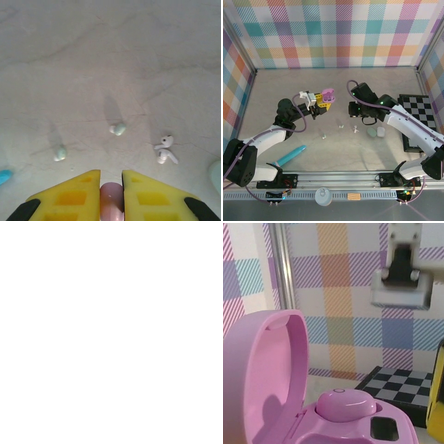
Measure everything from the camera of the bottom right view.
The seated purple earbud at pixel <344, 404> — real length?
Looks like 0.021 m.
